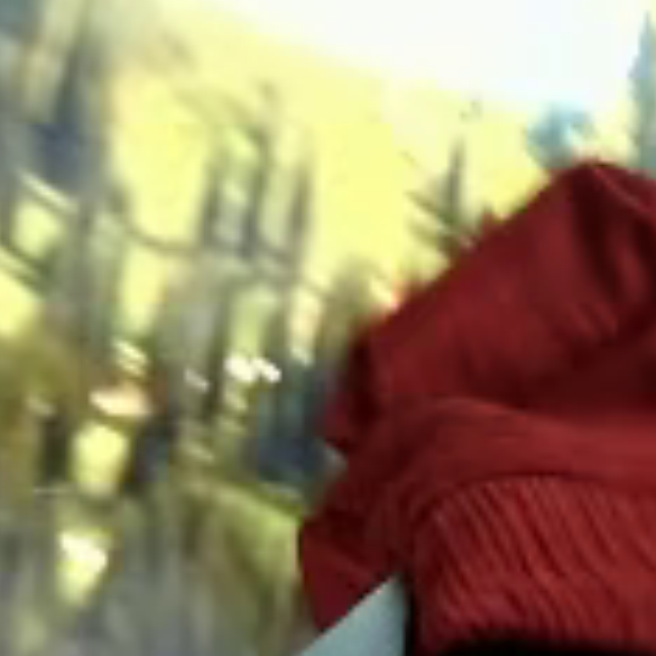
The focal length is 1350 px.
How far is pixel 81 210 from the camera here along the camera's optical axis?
1.085 feet

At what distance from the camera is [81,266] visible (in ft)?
1.085

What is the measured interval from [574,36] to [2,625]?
0.219 metres

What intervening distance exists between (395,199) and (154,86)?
69 millimetres

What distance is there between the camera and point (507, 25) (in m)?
0.372

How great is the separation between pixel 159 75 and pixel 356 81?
0.052m

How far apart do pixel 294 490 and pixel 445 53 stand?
0.406 ft

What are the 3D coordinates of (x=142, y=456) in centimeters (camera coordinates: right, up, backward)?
(-4.6, -3.2, -33.5)

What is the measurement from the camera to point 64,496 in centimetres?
32.9

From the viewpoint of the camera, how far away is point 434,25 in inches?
14.35

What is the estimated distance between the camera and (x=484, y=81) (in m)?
0.369

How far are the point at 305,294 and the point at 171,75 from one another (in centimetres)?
6.4

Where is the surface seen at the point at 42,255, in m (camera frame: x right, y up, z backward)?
(-0.068, 0.017, -0.328)

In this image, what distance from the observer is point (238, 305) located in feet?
1.128

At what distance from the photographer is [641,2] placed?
0.388 metres

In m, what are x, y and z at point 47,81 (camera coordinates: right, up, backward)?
(-0.066, 0.058, -0.328)

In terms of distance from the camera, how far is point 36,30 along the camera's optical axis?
327 millimetres

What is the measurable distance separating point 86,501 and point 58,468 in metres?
0.011
